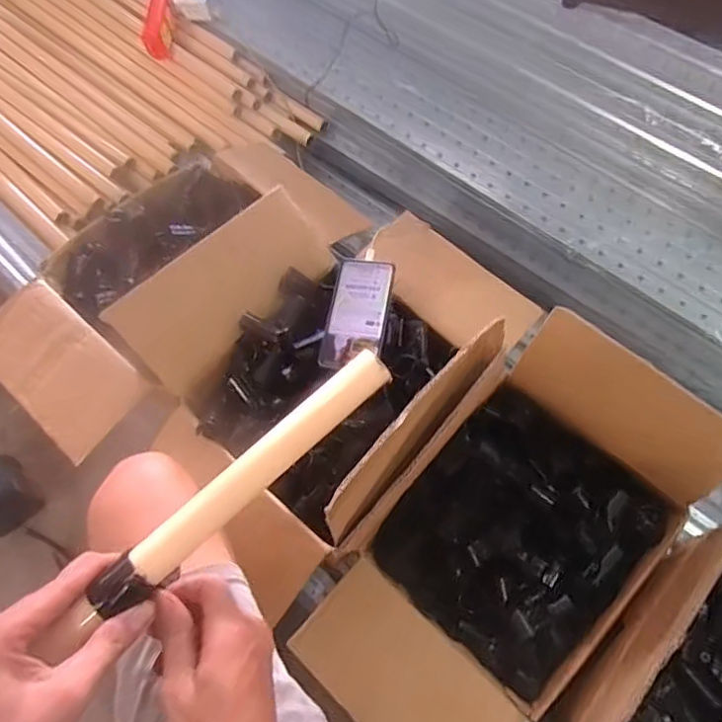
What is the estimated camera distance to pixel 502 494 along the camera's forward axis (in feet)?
2.390

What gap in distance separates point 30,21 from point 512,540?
144.5 cm

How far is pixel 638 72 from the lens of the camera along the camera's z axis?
2.646 feet

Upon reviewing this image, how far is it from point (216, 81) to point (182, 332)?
593 millimetres

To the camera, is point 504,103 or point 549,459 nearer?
point 549,459

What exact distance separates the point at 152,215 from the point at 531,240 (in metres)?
0.619

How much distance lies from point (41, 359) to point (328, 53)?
728 mm

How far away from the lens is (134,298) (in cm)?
72.6

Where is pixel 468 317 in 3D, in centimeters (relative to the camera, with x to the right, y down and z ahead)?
(15.6, -6.3, 81.5)

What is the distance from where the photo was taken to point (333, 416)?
399 mm

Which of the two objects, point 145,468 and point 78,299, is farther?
point 78,299

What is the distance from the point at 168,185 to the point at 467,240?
1.752ft

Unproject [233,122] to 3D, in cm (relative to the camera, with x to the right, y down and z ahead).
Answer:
(-25.3, -47.4, 112.1)

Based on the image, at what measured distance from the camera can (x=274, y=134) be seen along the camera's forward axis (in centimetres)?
110.4

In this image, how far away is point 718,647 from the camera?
657mm

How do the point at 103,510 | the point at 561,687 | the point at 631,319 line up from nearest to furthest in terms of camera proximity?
1. the point at 103,510
2. the point at 561,687
3. the point at 631,319

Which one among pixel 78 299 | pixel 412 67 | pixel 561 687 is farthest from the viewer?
pixel 412 67

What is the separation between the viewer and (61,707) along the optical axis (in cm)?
31.5

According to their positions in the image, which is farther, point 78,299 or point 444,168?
point 444,168

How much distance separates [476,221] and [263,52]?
1.757 feet

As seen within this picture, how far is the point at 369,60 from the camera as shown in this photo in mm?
1033

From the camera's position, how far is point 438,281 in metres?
0.805

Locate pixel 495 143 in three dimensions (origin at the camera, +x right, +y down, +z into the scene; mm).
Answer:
(236, -382, 980)
